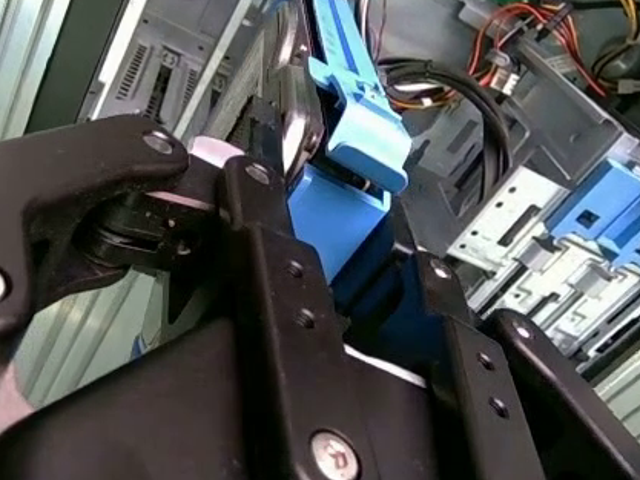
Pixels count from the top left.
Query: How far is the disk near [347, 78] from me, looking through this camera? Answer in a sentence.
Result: The distance between the lens and the disk near [347, 78] is 15.7 centimetres.
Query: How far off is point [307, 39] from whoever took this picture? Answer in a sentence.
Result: From where the picture was taken, point [307, 39] is about 18.9 centimetres away.
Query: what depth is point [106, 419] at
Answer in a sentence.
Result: Looking through the camera, point [106, 419] is about 6.2 centimetres away.
